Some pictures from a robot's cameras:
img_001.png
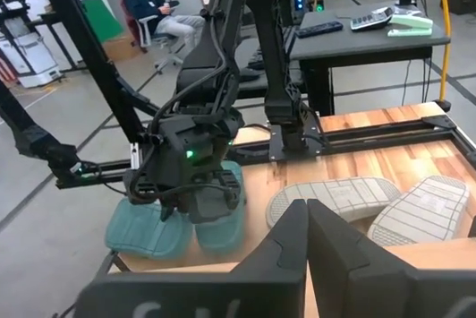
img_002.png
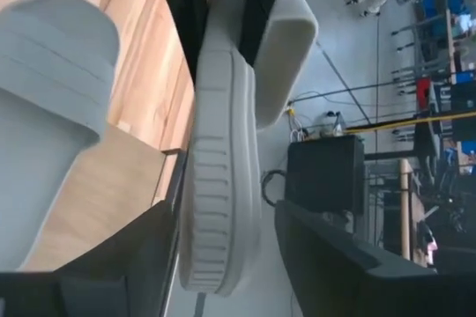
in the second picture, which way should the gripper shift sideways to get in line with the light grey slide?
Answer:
Left
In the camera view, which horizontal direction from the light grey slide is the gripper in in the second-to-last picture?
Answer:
Left
